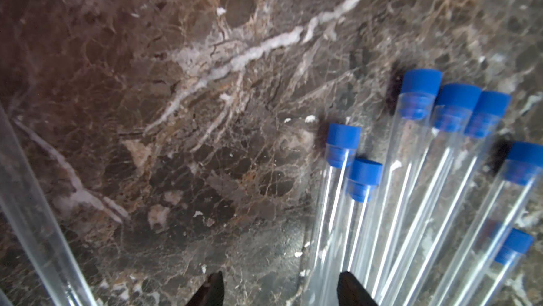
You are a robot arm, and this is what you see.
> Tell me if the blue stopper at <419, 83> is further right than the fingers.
yep
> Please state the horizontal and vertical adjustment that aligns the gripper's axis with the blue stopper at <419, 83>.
The gripper should go 2.6 in to the right and 3.0 in up.
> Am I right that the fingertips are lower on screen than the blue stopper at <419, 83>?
Yep.
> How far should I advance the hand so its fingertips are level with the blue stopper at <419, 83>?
The blue stopper at <419, 83>: 1.5 in.
